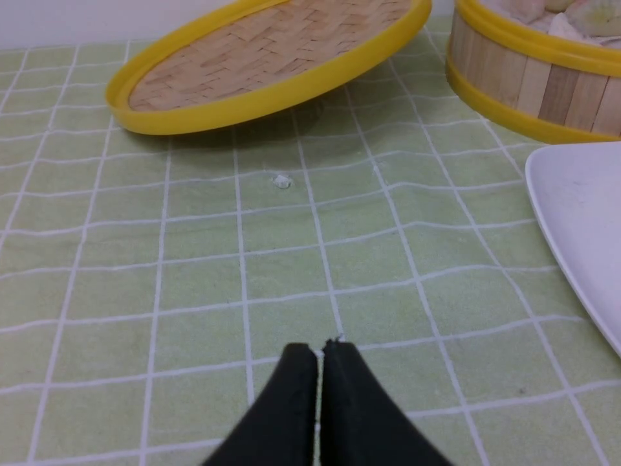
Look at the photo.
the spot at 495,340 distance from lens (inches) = 11.4
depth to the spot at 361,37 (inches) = 17.5
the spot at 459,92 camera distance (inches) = 18.7
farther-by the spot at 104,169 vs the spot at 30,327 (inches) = 4.3
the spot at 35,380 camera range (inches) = 11.0
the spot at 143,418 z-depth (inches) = 10.4
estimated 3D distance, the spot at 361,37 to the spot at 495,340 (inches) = 10.2
